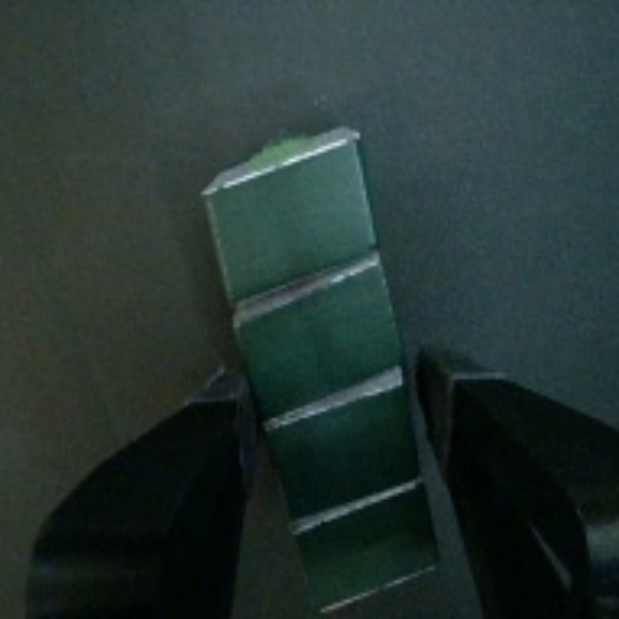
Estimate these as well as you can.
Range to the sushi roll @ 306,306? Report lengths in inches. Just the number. 4.8
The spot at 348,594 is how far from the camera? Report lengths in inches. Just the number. 5.5
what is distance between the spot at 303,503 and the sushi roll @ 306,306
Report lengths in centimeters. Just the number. 4.1
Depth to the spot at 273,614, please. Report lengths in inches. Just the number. 7.3
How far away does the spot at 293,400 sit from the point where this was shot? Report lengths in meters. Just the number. 0.128
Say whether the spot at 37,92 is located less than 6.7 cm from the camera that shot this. no
